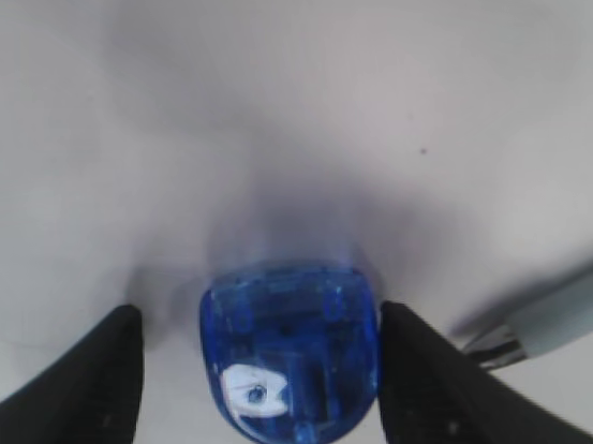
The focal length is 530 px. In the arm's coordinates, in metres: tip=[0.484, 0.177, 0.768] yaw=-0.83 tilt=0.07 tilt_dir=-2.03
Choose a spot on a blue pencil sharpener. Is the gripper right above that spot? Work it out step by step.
Blue pencil sharpener: at (290, 354)
Spot straight below the gripper: (260, 342)
Gap right in the picture ~ 0.006 m
Gap up in the picture ~ 0.008 m (measured parallel to the ground, though from here the point appears below the landing spot)
Picture right, in the arm's axes = (cos(yaw), sin(yaw)) = (cos(-0.83), sin(-0.83)) = (0.675, -0.738)
Picture up, in the arm's axes = (-sin(yaw), cos(yaw)) = (0.738, 0.675)
Move = gap right * picture right + gap up * picture up = 0.006 * (0.675, -0.738) + 0.008 * (0.738, 0.675) = (0.010, 0.001) m
New position = tip + move = (0.484, 0.177) + (0.010, 0.001) = (0.494, 0.178) m
Distance to move = sqrt(0.010**2 + 0.001**2) = 0.010 m
Lined up (within 0.02 m)? 0.010 < 0.02, so yes
